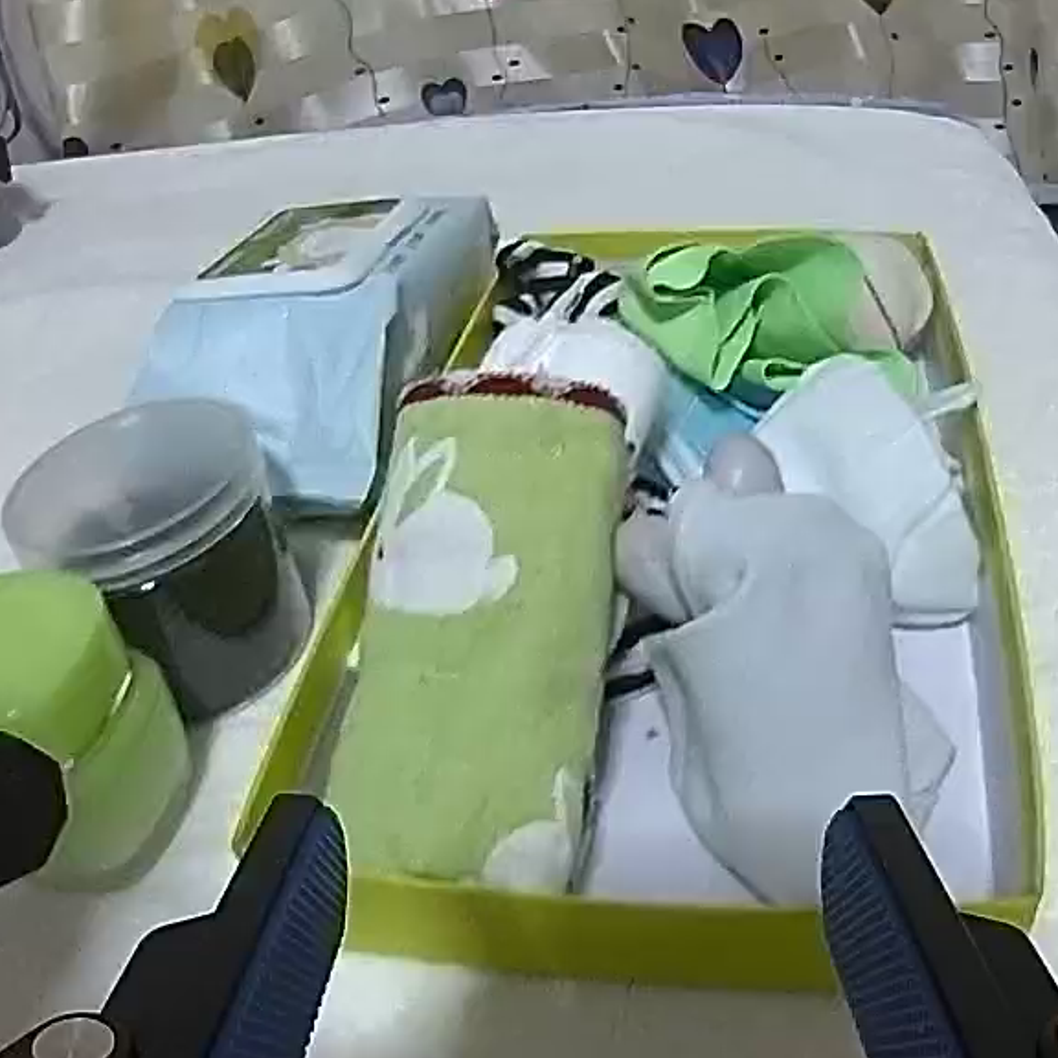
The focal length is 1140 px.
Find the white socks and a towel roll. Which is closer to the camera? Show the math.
White socks: at (867, 465), depth: about 25.4 cm
Towel roll: at (482, 630), depth: about 21.7 cm
Depths: 21.7 < 25.4
Closer: towel roll
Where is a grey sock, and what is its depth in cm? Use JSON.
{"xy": [785, 686], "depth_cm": 20.3}
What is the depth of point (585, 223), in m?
0.500
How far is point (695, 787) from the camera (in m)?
0.221
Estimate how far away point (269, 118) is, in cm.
79.3
